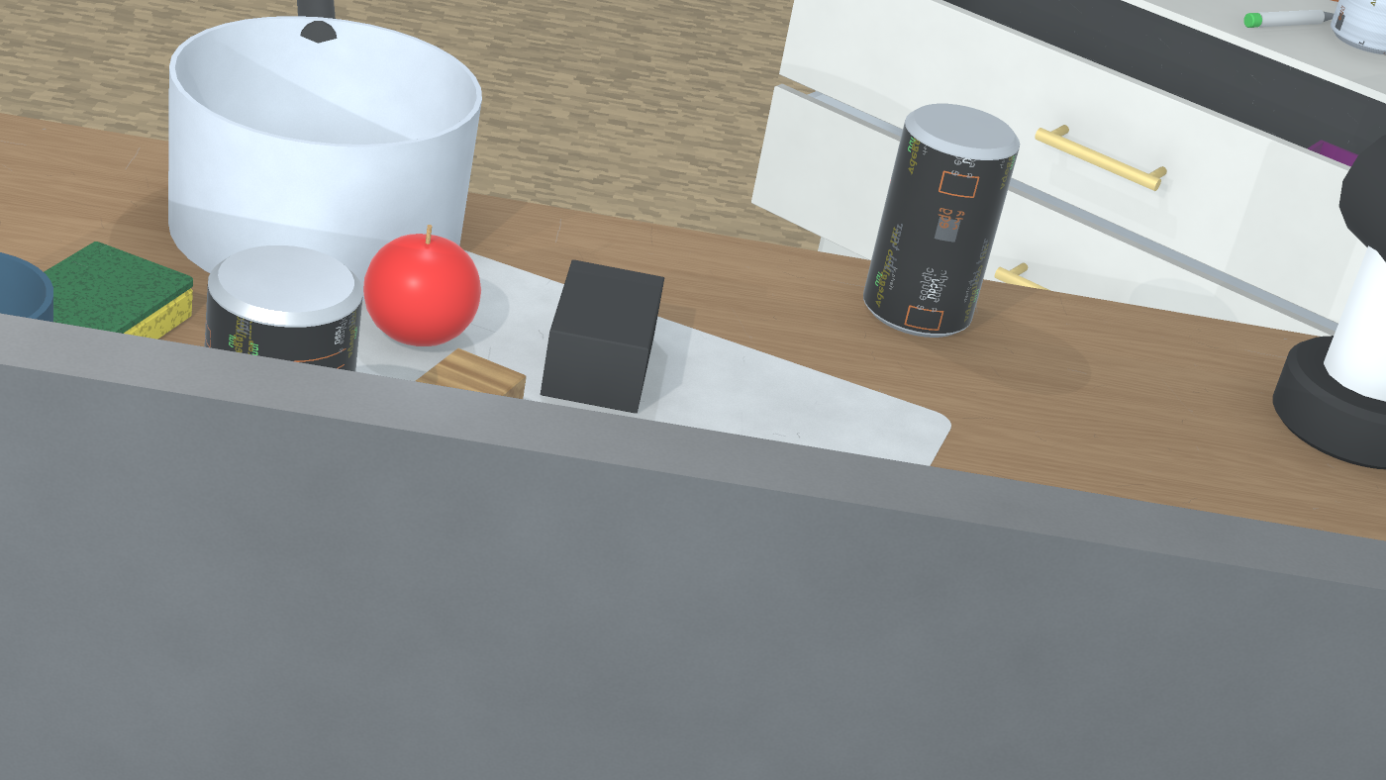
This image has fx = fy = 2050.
Along the viewing direction, how far away is the pot seen at x=320, y=102?
=> It's roughly 48.1 inches from the lens.
From this vantage point, how far off is the can seen at x=940, y=219?
=> Approximately 45.2 inches.
Please tell me the depth of the surface at x=226, y=656 as seen from the camera.
=> That's 18.7 inches.
